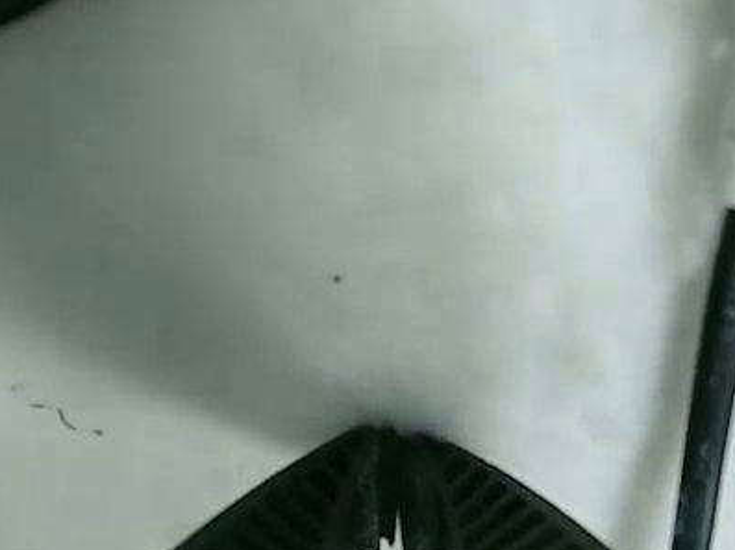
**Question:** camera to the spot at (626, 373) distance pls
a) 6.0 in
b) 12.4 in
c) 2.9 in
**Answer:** a

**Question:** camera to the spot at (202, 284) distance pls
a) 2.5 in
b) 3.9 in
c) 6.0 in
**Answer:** c

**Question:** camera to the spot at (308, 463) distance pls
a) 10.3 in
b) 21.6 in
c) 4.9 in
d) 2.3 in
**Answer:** c

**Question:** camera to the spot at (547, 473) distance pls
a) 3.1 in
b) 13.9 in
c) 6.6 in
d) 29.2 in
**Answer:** c

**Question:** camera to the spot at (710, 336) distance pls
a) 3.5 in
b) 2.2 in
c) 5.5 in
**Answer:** c

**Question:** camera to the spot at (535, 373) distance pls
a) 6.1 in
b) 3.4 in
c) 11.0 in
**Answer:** a

